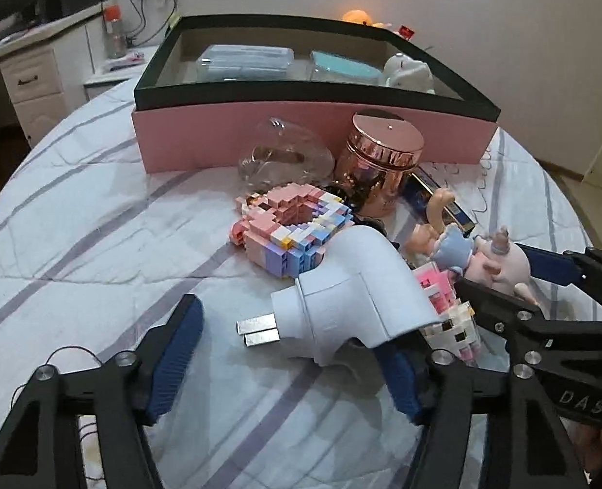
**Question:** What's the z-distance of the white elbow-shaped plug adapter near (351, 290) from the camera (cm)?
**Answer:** 10 centimetres.

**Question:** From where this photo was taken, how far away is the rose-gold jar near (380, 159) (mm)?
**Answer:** 149 millimetres.

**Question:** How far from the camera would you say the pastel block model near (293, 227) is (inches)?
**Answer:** 5 inches.

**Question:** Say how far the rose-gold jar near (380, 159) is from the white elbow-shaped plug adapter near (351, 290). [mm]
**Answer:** 82 millimetres.

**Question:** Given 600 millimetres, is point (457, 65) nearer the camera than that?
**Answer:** No.

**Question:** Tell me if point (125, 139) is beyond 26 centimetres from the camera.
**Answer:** No.

